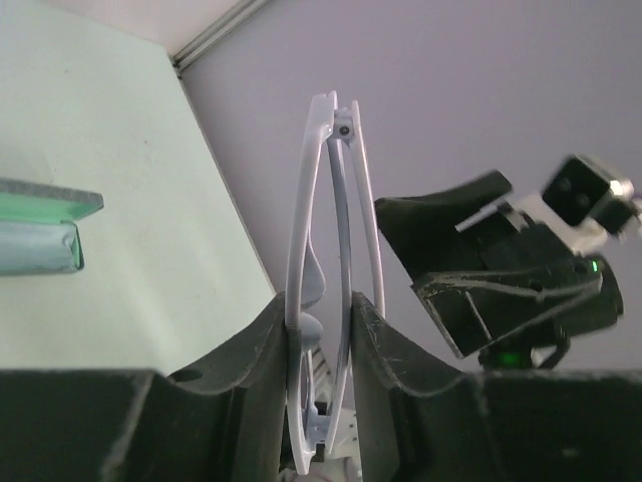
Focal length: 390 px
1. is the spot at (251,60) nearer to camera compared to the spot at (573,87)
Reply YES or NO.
NO
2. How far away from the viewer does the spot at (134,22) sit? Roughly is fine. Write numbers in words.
seventy-six centimetres
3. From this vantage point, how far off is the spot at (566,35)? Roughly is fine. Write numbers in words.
sixty-five centimetres
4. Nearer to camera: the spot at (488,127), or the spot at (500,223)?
the spot at (500,223)
